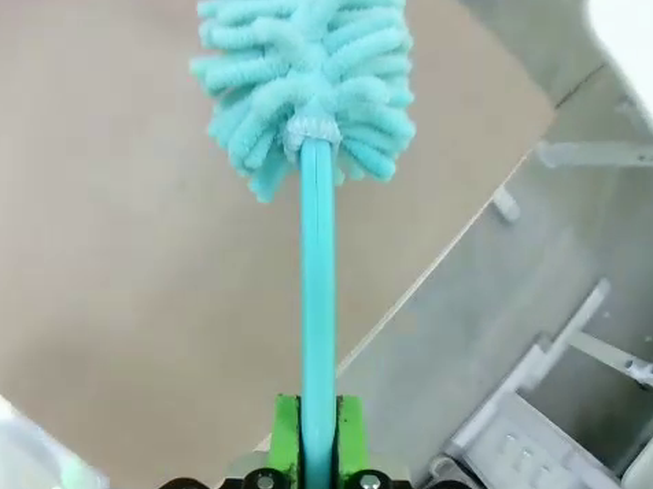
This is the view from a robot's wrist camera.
Guess how far the duster @ x=305, y=63 is from the lens.
a. 0.08 meters b. 0.14 meters
b
How much is the distance from the spot at x=631, y=432 to the duster @ x=305, y=63?
a. 0.56 meters b. 2.07 meters c. 4.00 meters d. 1.08 meters
b
Less than 3 meters from the camera: is that where the spot at x=557, y=128 is?
a. No b. Yes
b
For the spot at x=586, y=392 and the spot at x=114, y=226, which is farther from the camera?
a. the spot at x=114, y=226 b. the spot at x=586, y=392
b
Camera distance of the spot at x=421, y=137?
a. 0.72 meters b. 0.28 meters c. 0.45 meters d. 1.15 meters
c
